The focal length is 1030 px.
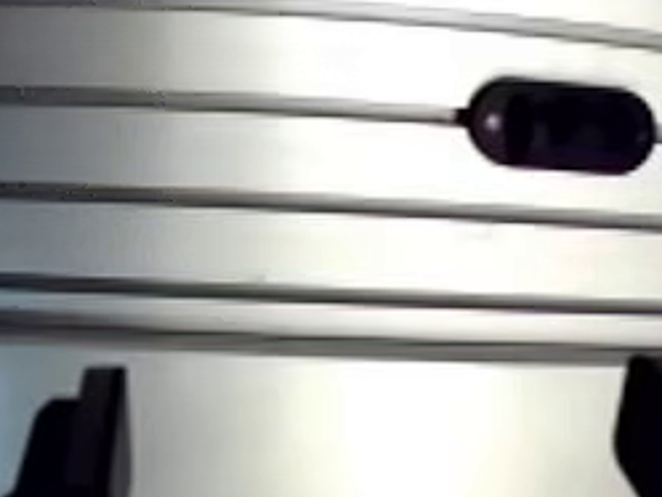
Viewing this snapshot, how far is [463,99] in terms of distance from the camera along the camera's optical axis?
0.52 m

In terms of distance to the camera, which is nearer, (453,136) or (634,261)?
(453,136)

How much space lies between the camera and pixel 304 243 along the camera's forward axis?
532 mm

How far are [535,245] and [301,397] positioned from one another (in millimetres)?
151

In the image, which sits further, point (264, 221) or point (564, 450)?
point (564, 450)

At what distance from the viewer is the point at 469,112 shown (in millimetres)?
516

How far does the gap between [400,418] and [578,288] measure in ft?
0.40

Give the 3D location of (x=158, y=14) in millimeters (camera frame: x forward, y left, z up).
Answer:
(486, 83, 115)

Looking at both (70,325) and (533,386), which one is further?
(533,386)

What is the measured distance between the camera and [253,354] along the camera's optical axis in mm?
536

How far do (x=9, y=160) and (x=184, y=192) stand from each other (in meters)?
0.09

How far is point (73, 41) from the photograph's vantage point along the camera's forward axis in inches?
19.07

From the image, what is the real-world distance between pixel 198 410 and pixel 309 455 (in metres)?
0.07

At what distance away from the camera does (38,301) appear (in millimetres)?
525

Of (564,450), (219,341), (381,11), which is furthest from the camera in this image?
(564,450)

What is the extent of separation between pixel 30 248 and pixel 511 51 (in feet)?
0.88

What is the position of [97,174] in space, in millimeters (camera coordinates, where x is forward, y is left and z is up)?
(507, 118, 38)

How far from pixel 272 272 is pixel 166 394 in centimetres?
8.7

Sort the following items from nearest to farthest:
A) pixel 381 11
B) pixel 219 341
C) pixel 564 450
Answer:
pixel 381 11 → pixel 219 341 → pixel 564 450

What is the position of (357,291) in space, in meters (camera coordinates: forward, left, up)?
(0.546, -0.014, -0.023)

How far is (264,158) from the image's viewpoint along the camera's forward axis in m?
0.52

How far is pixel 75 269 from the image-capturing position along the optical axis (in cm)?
52.1

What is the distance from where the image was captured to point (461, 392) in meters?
0.56
